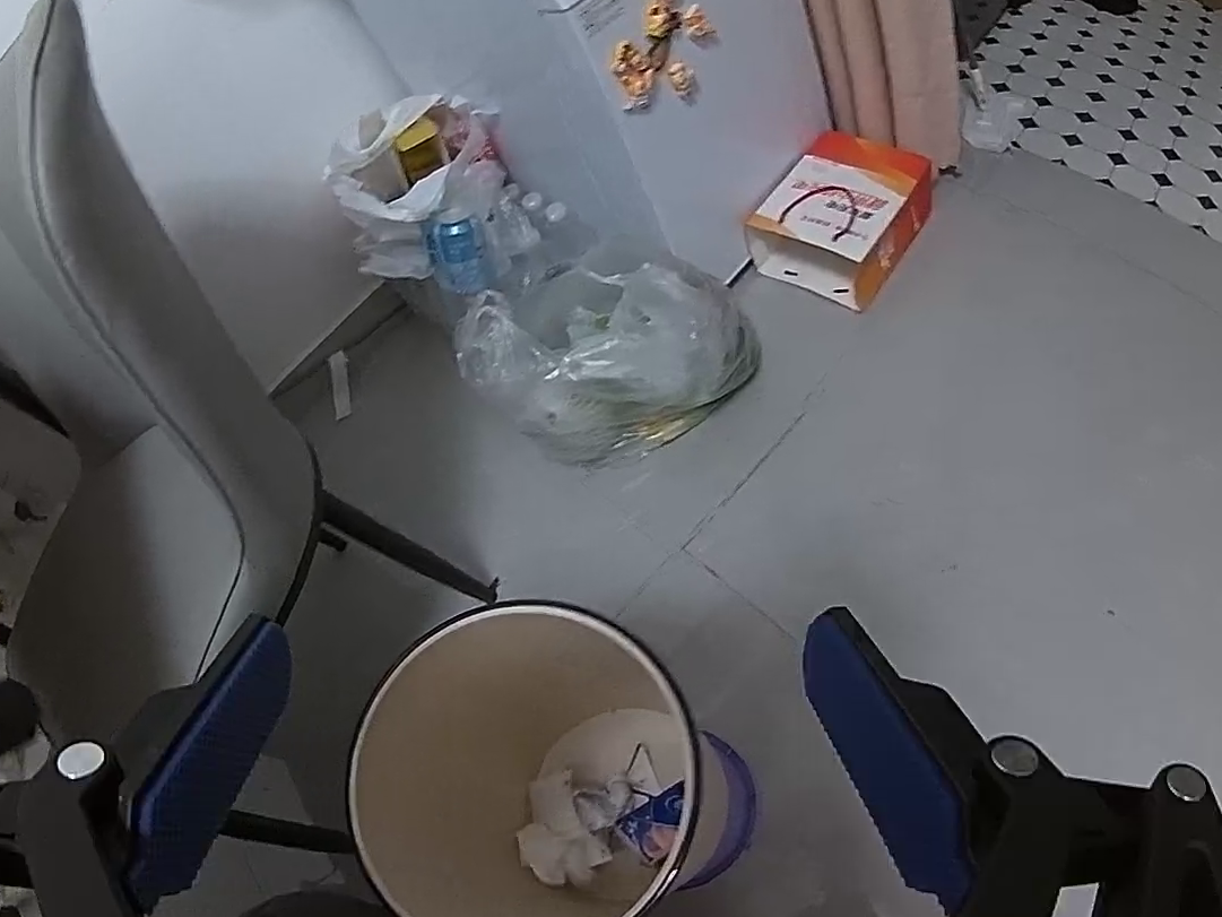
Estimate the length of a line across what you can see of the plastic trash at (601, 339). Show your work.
Actual size ≈ 28.2 cm
Edges: (569, 265), (650, 448)
Size in the image = √((650 − 569)² + (448 − 265)²) = 200 px
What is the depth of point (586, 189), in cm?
97.2
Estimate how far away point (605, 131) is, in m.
0.819
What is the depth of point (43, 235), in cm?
36.2
